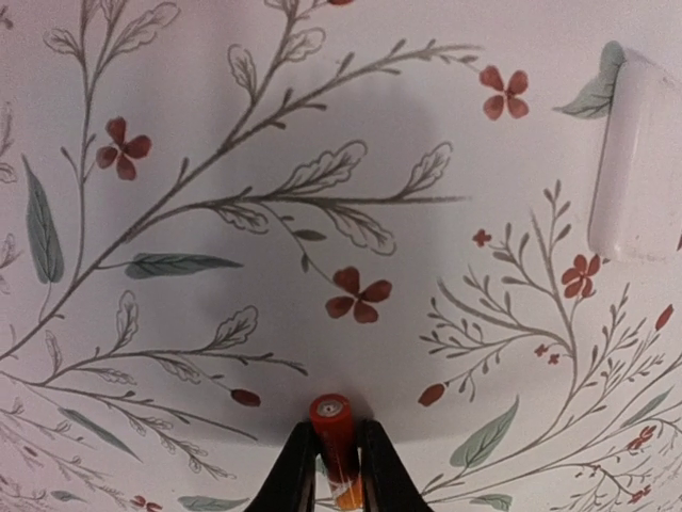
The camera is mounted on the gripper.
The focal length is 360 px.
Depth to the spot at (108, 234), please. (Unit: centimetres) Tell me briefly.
About 7.5 cm.
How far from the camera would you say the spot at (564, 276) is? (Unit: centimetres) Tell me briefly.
7.9 cm or so.
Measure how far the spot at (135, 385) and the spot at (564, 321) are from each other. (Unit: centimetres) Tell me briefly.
Just about 12.1 cm.
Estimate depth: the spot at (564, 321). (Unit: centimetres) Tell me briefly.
Close to 8.3 cm.
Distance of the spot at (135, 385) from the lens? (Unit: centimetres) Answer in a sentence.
The camera is 9.0 cm from the spot at (135, 385).
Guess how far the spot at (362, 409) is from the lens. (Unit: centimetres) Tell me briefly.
Estimated at 9.1 cm.
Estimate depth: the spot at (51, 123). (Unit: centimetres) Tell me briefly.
Estimated at 6.6 cm.
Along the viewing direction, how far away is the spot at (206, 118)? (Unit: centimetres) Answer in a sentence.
It's about 6.7 cm away.
